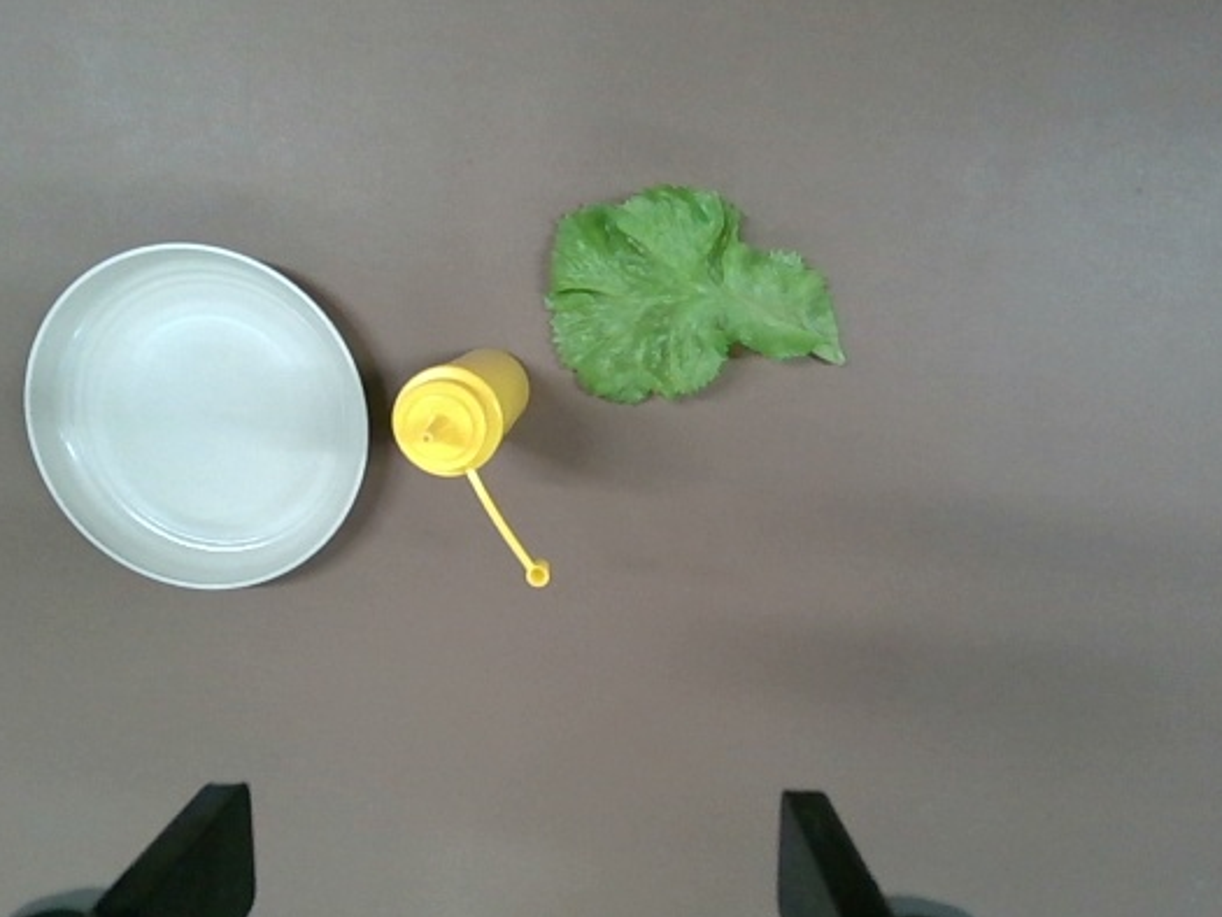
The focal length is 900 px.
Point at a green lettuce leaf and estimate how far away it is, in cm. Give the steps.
Pixel: (657, 292)
Endpoints: (553, 317), (803, 263)
Span in the image = sqrt((803 - 553)^2 + (317 - 263)^2) = 256 px
Actual span ≈ 14.1 cm
Depth = focal length * actual span / span in the image = 900 * 14.1 / 256 = 49.6 cm
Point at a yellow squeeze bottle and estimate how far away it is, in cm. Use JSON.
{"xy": [455, 410], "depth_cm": 37.4}
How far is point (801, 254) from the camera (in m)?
0.500
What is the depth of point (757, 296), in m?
0.494
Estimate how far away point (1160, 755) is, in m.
0.557
